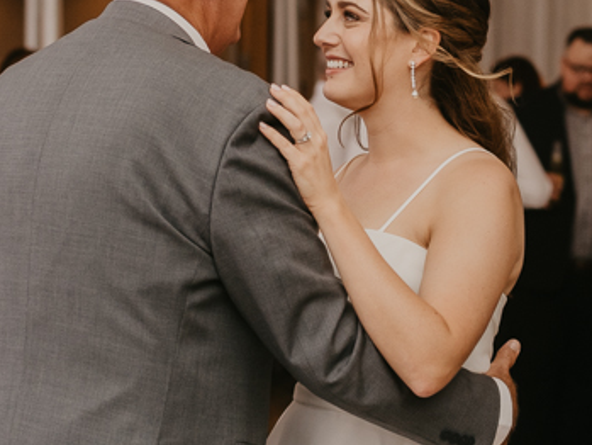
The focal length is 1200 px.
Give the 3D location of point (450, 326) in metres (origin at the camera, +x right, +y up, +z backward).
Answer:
(0.19, -0.13, -1.47)

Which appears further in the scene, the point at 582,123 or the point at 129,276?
the point at 582,123

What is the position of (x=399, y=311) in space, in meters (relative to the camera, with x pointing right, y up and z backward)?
(0.12, -0.10, -1.41)

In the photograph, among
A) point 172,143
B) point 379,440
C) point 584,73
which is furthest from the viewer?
point 584,73

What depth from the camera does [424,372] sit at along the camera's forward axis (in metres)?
1.42

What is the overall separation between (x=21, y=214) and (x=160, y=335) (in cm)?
21

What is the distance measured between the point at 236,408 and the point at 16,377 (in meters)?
0.25

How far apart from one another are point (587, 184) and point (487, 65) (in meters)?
2.43

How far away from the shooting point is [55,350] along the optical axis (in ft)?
4.40

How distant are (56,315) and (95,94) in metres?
0.25

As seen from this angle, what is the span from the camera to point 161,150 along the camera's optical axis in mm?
1299

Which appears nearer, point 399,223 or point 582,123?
point 399,223

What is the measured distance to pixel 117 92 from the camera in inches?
52.3

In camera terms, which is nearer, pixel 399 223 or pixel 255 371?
pixel 255 371

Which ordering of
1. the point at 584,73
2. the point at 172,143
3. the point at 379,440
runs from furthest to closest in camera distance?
the point at 584,73 → the point at 379,440 → the point at 172,143

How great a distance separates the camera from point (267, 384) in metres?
1.46

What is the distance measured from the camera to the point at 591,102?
15.2 feet

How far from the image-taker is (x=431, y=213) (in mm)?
1682

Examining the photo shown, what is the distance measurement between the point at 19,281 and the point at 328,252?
390 mm

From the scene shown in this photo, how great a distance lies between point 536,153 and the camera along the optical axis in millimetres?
4613

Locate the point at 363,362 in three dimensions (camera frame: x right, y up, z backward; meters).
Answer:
(0.08, -0.16, -1.39)

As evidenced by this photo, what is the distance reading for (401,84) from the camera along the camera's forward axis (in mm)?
1799

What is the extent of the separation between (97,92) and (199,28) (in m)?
0.18
